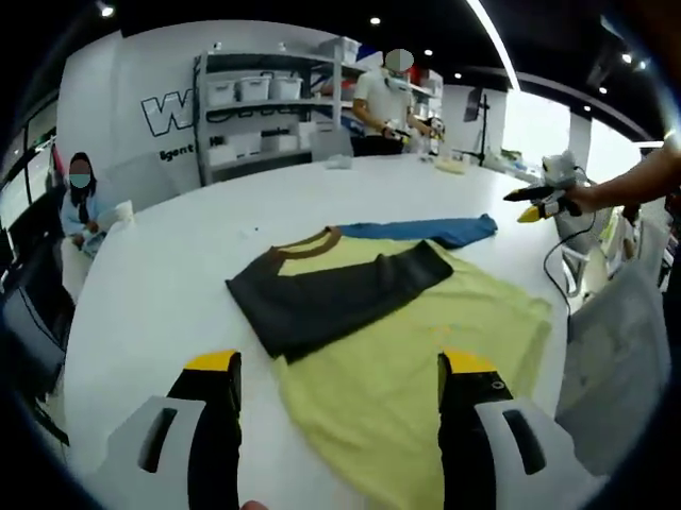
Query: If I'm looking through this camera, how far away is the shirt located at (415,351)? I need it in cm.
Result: 21.6cm
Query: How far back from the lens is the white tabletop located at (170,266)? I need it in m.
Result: 0.334m
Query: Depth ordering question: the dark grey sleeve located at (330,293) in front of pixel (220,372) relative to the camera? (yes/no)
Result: no
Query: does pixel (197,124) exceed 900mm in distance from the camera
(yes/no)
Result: yes
